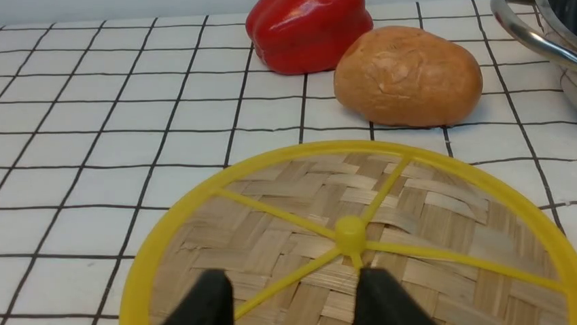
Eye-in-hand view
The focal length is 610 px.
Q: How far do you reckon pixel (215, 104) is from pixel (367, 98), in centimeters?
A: About 11.7 cm, straight-line.
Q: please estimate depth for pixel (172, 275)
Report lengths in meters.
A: Roughly 0.293 m.
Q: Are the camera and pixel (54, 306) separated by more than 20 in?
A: no
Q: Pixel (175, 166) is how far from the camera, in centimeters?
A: 38.8 cm, roughly.
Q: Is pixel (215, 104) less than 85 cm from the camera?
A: yes
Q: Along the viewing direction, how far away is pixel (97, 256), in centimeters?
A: It's roughly 33.1 cm from the lens.
